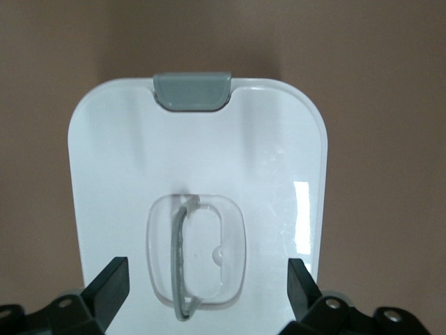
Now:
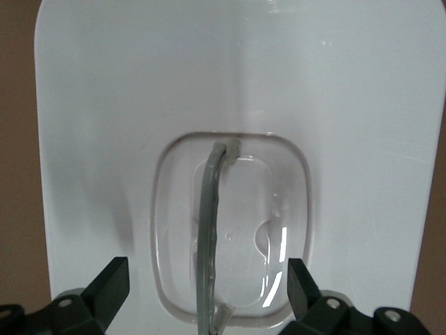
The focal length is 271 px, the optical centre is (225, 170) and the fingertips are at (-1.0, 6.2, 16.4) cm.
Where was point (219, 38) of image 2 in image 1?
[185, 136]
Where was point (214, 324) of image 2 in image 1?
[186, 308]
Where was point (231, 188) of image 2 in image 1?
[194, 226]
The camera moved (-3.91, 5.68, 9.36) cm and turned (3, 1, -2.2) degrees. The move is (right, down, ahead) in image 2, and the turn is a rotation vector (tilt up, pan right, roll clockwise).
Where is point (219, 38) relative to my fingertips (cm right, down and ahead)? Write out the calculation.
Same point in image 1: (185, 136)
Lens distortion: small
Corrected for the turn = (185, 136) rotated by (-3, -1, 2.2) degrees = (181, 149)
Disparity in y = 149 - 38 = 111 px
Pixels from centre = 149 - 170 = -21 px
Depth = (focal length * move down - pixels from centre * move ahead) / disparity = (271 * 5.68 - (-21) * 9.36) / 111 = (1539.28 - (-196.56)) / 111 = 1735.84 / 111 = 15.6 cm
Right of the camera = (x - centre x) * depth / focal length = (219 - 225) * 15.6 / 271 = -0.3 cm
Down from the camera = (y - centre y) * depth / focal length = (38 - 170) * 15.6 / 271 = -7.6 cm
Offset = (right, down, depth) - fingertips = (-0.3, -7.6, 15.6) - (-1.0, 6.2, 16.4) = (0.7, -13.8, -0.8) cm
Between the fingers? no
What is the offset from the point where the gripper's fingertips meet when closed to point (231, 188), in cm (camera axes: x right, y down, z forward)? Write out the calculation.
Same point in image 1: (194, 226)
Lens distortion: small
Corrected for the turn = (194, 226) rotated by (-3, -1, 2.2) degrees = (186, 240)
Disparity in y = 240 - 188 = 52 px
Pixels from centre = 240 - 170 = 70 px
Depth = (focal length * move down - pixels from centre * move ahead) / disparity = (271 * 5.68 - 70 * 9.36) / 52 = (1539.28 - 655.2) / 52 = 884.08 / 52 = 17.0 cm
Right of the camera = (x - centre x) * depth / focal length = (231 - 225) * 17.0 / 271 = 0.4 cm
Down from the camera = (y - centre y) * depth / focal length = (188 - 170) * 17.0 / 271 = 1.1 cm
Offset = (right, down, depth) - fingertips = (0.4, 1.1, 17.0) - (-1.0, 6.2, 16.4) = (1.4, -5.1, 0.6) cm
Between the fingers? no
